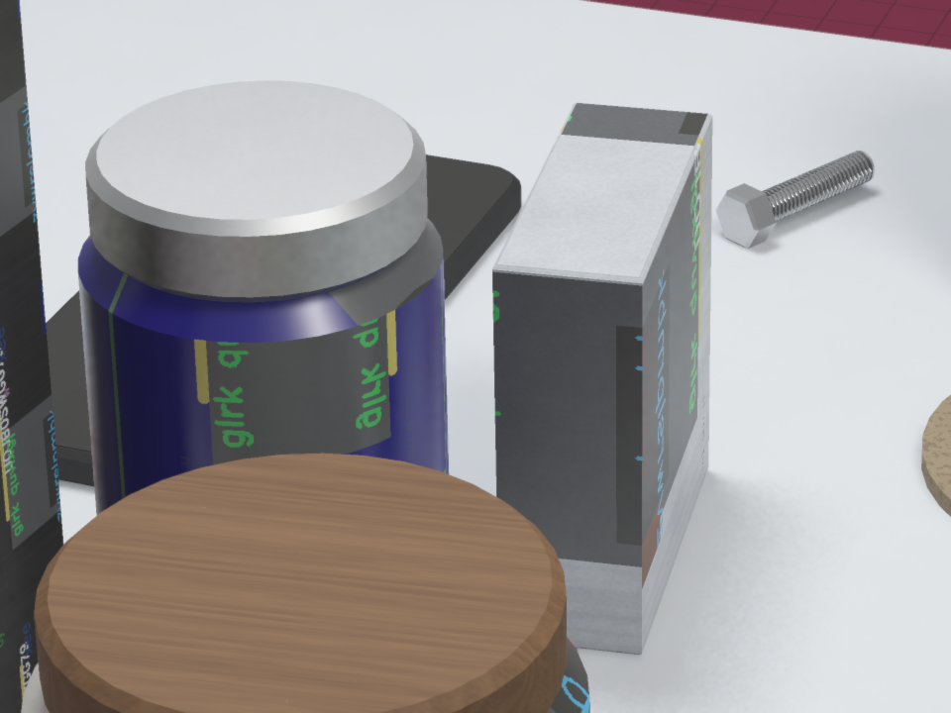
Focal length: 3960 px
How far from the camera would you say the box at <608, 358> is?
~0.736 meters
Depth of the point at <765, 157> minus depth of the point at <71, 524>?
~0.143 meters
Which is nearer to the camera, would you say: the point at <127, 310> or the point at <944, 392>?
the point at <127, 310>
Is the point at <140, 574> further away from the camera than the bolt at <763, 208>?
no
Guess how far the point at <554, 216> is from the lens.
~0.749 meters
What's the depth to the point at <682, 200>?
~0.761 meters
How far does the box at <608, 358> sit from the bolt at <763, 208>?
~0.184 meters
